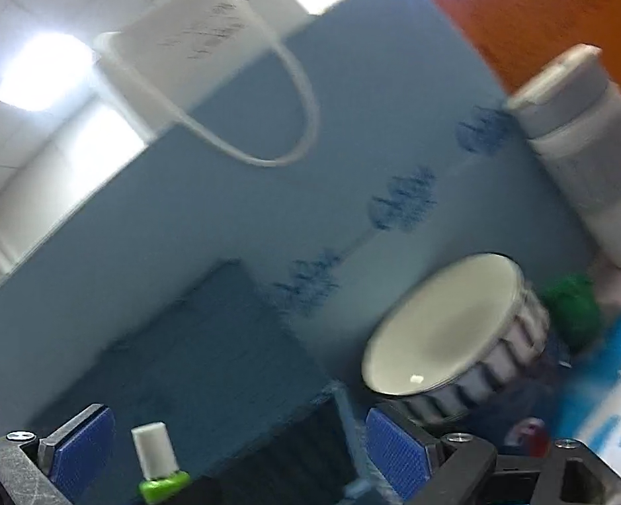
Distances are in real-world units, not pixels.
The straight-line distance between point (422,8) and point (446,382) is 0.26 meters.
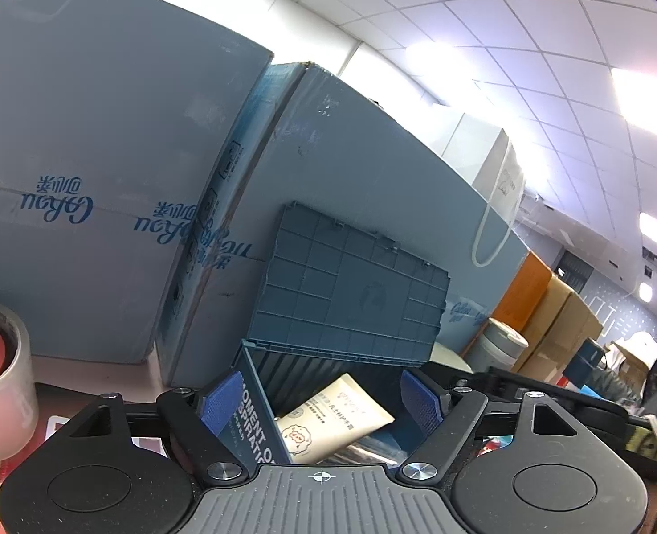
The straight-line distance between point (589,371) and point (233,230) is 0.76 meters.
